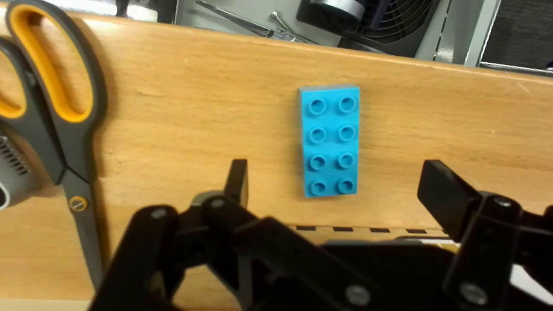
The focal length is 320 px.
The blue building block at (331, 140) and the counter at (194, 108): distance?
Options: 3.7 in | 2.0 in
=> 3.7 in
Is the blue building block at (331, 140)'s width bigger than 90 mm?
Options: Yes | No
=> No
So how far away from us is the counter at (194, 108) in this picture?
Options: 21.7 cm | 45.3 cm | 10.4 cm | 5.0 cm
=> 21.7 cm
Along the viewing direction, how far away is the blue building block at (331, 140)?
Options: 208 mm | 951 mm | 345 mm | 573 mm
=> 208 mm
